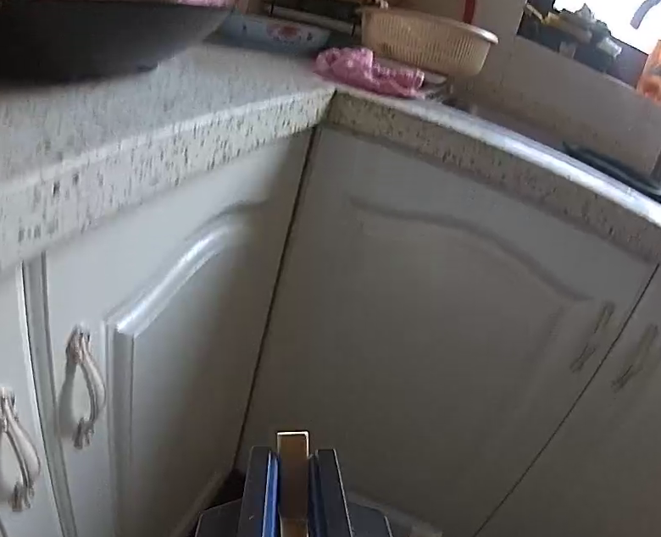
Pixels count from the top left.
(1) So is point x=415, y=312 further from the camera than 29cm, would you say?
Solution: yes
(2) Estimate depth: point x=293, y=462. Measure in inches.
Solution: 4.7in
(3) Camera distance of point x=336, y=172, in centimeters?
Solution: 64.8cm
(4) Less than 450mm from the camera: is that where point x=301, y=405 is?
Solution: no
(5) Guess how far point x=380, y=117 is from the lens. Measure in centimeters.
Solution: 58.1cm
